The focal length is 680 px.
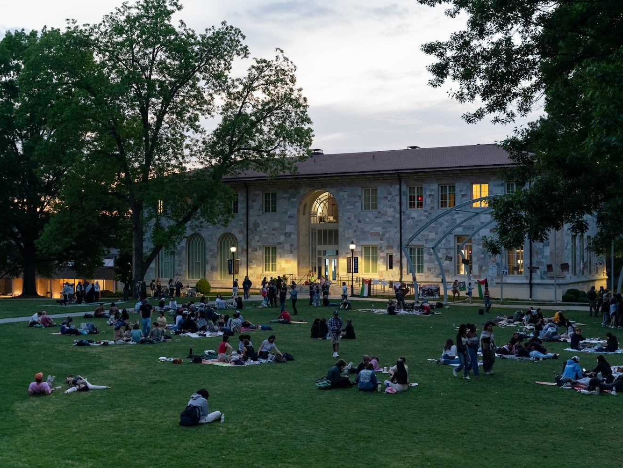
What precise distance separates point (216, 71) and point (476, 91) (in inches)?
1061

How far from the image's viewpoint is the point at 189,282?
59567 millimetres

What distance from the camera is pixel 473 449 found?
462 inches

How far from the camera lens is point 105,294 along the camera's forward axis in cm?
5998

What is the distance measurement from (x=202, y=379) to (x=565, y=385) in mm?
9387

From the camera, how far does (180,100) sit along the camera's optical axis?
146ft

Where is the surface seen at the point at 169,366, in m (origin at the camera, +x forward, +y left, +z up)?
(20.04, 4.15, -3.89)

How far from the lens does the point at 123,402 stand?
15285 millimetres

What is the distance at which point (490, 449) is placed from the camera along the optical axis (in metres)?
11.7

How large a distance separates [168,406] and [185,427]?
1830 millimetres

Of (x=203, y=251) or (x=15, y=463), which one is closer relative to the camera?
(x=15, y=463)

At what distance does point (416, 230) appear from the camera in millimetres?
51308

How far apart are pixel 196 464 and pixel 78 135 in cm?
3591

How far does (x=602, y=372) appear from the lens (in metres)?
17.3

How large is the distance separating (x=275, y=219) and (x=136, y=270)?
15183 mm

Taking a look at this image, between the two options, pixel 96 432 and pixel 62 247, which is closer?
pixel 96 432

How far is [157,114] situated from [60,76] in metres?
6.33

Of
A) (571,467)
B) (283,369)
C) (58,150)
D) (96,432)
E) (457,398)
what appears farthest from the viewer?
(58,150)

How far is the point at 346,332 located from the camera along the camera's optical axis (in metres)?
26.5

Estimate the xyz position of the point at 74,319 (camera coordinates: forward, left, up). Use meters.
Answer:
(32.95, 11.39, -4.12)

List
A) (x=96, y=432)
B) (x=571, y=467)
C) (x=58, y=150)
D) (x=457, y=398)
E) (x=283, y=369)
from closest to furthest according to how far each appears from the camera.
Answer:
(x=571, y=467) < (x=96, y=432) < (x=457, y=398) < (x=283, y=369) < (x=58, y=150)

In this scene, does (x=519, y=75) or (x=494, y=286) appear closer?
(x=519, y=75)

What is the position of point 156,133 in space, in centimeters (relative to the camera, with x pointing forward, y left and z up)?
(4399, 998, 648)
